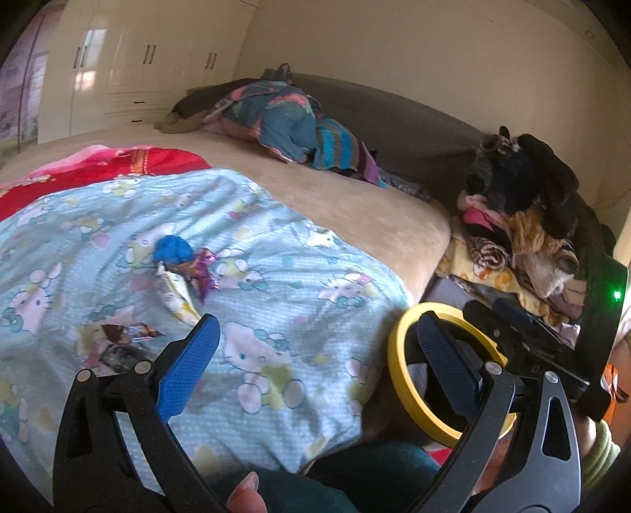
- In this picture, how far from the camera is the point at (402, 188)?
- 53.8 inches
- Guess how far the light blue cartoon blanket at (276, 316) is from the lens.
- 12.5 inches
- How far away does the point at (347, 435) sit from the point where this was shot?
- 8.7 inches
- If you measured straight from the light blue cartoon blanket at (276, 316) to the point at (227, 193) with a ruler, what would you get?
- 14.3 inches
- please estimate depth for the point at (297, 384)
- 9.0 inches
